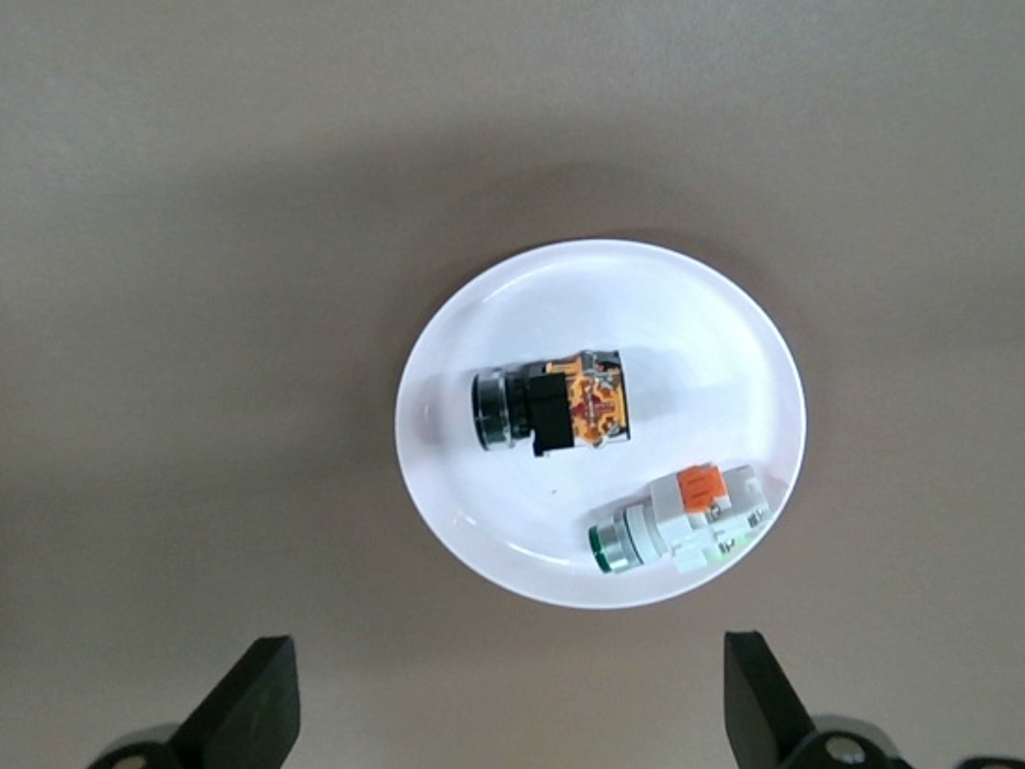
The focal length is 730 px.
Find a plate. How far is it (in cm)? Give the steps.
Location: (713, 388)
Edge pixels: (395, 423), (805, 423)
Apparent span = 805 - 395 = 410 px
True span ≈ 18.5 cm
Distance from the camera = focal length * true span / apparent span = 730 * 18.5 / 410 = 32.9 cm
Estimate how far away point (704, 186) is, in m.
0.30
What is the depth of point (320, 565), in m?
0.38
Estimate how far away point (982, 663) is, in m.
0.39
